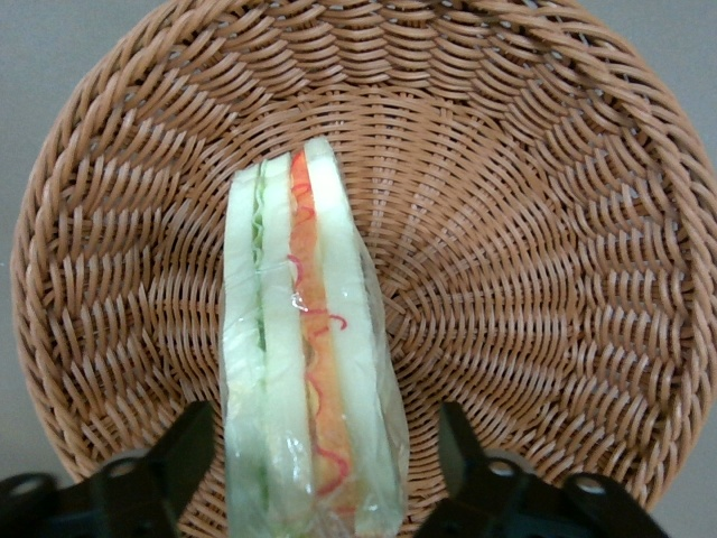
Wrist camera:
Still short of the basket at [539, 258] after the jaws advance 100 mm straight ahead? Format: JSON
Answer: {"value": false}
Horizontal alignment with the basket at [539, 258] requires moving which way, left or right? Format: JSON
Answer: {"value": "right"}
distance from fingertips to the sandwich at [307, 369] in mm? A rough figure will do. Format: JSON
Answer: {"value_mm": 41}
